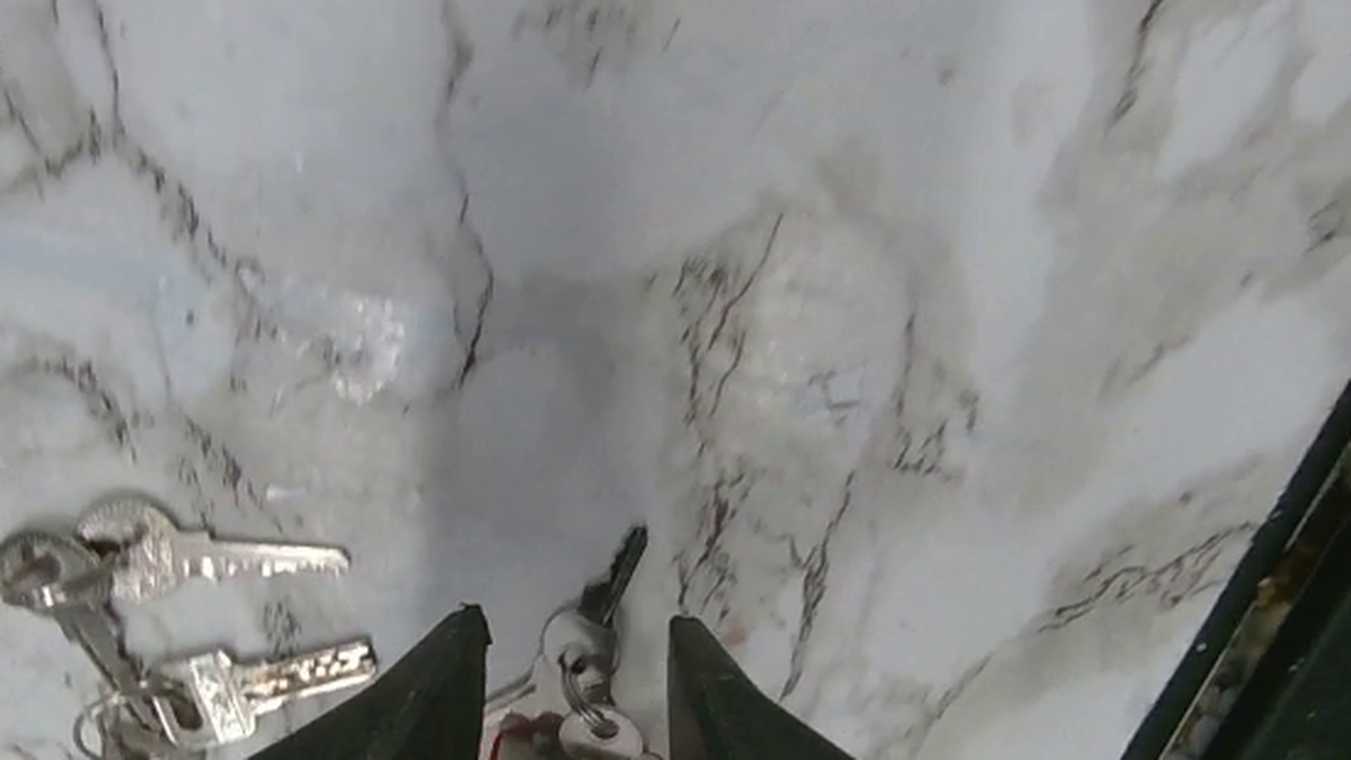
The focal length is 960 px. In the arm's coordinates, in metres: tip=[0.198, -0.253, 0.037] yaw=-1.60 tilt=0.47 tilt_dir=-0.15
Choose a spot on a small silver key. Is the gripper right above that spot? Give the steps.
Small silver key: pixel (209, 697)
Spot straight below the gripper: (573, 571)
Gap right in the picture: about -0.067 m
Gap up in the picture: about -0.024 m
Picture right, in the arm's axes = (cos(yaw), sin(yaw)) = (cos(-1.60), sin(-1.60)) = (-0.029, -1.000)
Picture up, in the arm's axes = (-sin(yaw), cos(yaw)) = (1.000, -0.029)
Move = gap right * picture right + gap up * picture up = -0.067 * (-0.029, -1.000) + (-0.024) * (1.000, -0.029) = (-0.022, 0.068) m
Goal = tip + move = (0.198, -0.253) + (-0.022, 0.068) = (0.176, -0.185) m
Length of the move = sqrt((-0.022)^2 + 0.068^2) = 0.071 m
Lined up (within 0.02 m)? 0.071 >= 0.02, so no
